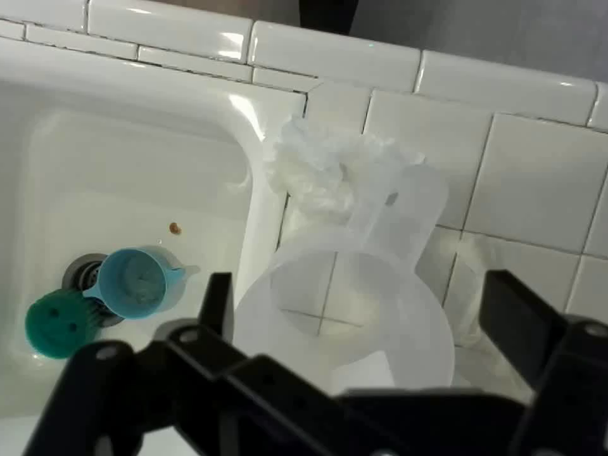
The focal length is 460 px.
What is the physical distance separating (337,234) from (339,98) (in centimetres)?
12.7

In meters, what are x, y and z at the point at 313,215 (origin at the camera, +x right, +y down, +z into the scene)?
(0.009, -0.012, 0.442)

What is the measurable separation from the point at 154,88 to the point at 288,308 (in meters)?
0.248

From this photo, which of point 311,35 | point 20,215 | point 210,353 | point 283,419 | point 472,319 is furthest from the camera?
point 20,215

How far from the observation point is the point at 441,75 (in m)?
0.428

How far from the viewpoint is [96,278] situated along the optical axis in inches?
25.76

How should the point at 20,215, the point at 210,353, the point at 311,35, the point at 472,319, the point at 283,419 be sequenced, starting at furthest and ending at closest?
the point at 20,215, the point at 472,319, the point at 311,35, the point at 210,353, the point at 283,419

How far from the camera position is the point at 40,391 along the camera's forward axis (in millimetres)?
636

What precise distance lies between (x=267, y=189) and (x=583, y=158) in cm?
28.5

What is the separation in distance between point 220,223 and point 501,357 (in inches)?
14.53

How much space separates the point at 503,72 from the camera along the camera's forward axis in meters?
0.426

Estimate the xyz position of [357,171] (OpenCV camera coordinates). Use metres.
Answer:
(0.048, -0.051, 0.426)

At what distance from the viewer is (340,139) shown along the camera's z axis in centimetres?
42.1

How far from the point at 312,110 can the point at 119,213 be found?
346mm

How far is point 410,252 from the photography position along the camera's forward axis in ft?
1.406

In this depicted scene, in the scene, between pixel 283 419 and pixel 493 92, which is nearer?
pixel 283 419

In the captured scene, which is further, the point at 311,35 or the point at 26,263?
the point at 26,263

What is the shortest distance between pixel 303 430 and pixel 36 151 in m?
0.672

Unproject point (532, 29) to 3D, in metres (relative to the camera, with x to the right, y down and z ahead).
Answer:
(0.651, -0.568, 1.384)

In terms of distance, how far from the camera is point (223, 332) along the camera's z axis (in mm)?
128

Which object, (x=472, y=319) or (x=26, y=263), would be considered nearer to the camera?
(x=472, y=319)

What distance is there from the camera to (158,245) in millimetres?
639

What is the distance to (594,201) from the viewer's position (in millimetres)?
441
